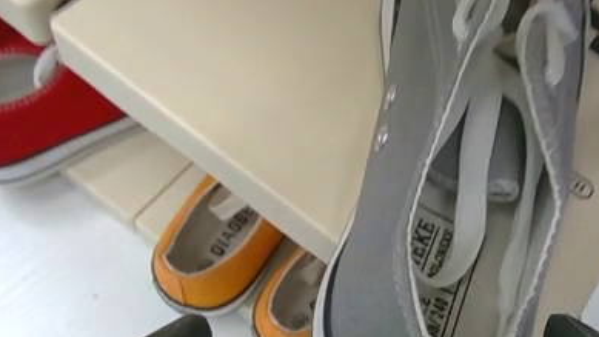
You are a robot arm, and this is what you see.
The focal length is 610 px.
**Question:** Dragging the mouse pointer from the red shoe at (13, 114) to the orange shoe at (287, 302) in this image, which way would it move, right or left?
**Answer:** right

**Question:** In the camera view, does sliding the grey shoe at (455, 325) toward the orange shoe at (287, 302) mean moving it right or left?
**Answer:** left

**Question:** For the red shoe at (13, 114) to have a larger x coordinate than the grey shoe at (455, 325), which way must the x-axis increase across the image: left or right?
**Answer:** left

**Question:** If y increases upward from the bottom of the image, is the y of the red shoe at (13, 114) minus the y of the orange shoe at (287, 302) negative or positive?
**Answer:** positive

